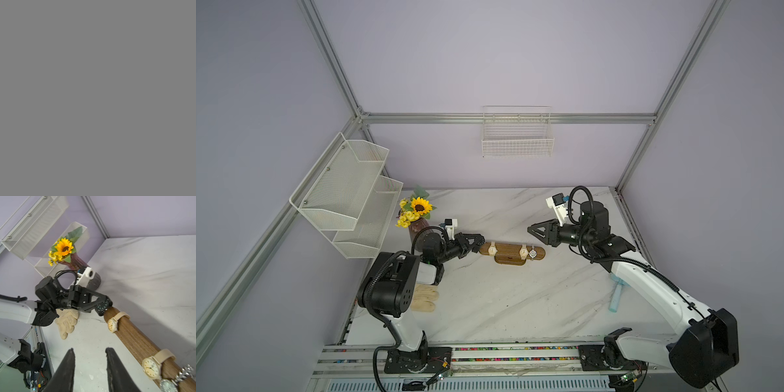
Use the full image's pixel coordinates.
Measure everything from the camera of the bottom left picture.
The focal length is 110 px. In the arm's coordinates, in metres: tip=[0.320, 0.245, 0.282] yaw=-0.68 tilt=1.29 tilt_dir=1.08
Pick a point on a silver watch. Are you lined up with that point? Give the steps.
Silver watch: at (167, 385)
Spot straight below the gripper: (154, 386)
Error right in the picture: about 0.035 m
Error up in the picture: about -0.007 m
Picture right, in the arm's axes = (cos(yaw), sin(yaw)) = (cos(-0.68), sin(-0.68)) = (0.778, -0.629)
Picture up, in the arm's axes = (-sin(yaw), cos(yaw)) = (0.629, 0.778)
Move = error right * picture right + error up * picture up = 0.035 * (0.778, -0.629) + (-0.007) * (0.629, 0.778) = (0.023, -0.027) m
New position = tip + move = (0.320, 0.245) + (0.023, -0.027) = (0.343, 0.218) m
Length of the move = sqrt(0.023^2 + (-0.027)^2) = 0.035 m
Lined up (within 0.02 m)? 0.035 >= 0.02, so no
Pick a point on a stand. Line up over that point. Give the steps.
Stand: at (135, 340)
Spot straight below the gripper: (154, 386)
Error right in the picture: about 0.003 m
Error up in the picture: about 0.072 m
Picture right, in the arm's axes = (cos(yaw), sin(yaw)) = (cos(-0.68), sin(-0.68)) = (0.778, -0.629)
Picture up, in the arm's axes = (-sin(yaw), cos(yaw)) = (0.629, 0.778)
Move = error right * picture right + error up * picture up = 0.003 * (0.778, -0.629) + 0.072 * (0.629, 0.778) = (0.048, 0.054) m
New position = tip + move = (0.320, 0.245) + (0.048, 0.054) = (0.368, 0.299) m
Length of the move = sqrt(0.048^2 + 0.054^2) = 0.072 m
Already lined up (within 0.02 m)? 0.072 >= 0.02, so no
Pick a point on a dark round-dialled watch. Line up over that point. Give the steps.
Dark round-dialled watch: at (101, 306)
Spot straight below the gripper: (154, 386)
Error right in the picture: about -0.061 m
Error up in the picture: about 0.168 m
Picture right, in the arm's axes = (cos(yaw), sin(yaw)) = (cos(-0.68), sin(-0.68)) = (0.778, -0.629)
Picture up, in the arm's axes = (-sin(yaw), cos(yaw)) = (0.629, 0.778)
Move = error right * picture right + error up * picture up = -0.061 * (0.778, -0.629) + 0.168 * (0.629, 0.778) = (0.058, 0.169) m
New position = tip + move = (0.320, 0.245) + (0.058, 0.169) = (0.378, 0.414) m
Length of the move = sqrt(0.058^2 + 0.169^2) = 0.179 m
Already lined up (within 0.02 m)? 0.179 >= 0.02, so no
